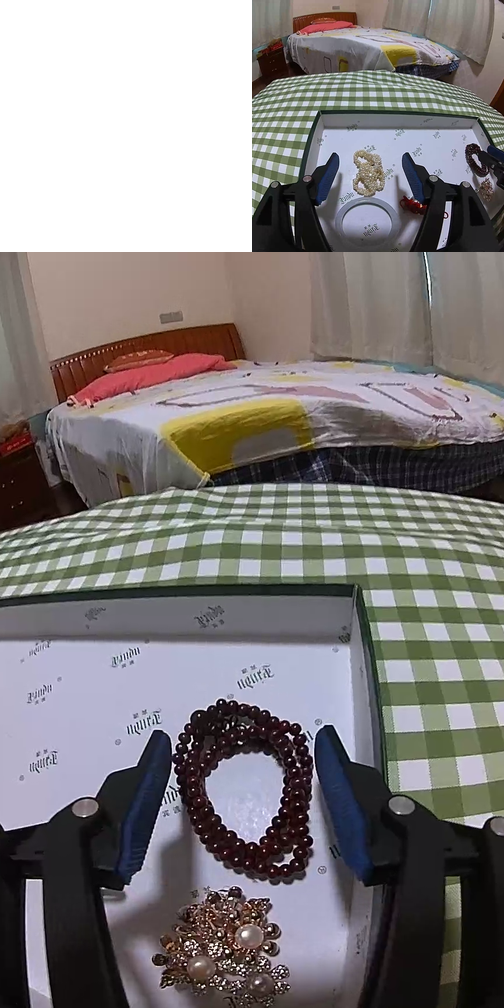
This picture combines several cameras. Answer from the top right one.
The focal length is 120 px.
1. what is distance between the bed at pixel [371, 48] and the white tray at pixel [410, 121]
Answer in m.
0.33
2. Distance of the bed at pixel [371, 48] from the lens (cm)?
36
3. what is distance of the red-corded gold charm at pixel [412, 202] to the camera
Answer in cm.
11
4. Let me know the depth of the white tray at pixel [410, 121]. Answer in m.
0.19
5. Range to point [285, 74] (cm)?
130
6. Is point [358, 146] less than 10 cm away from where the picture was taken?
nope
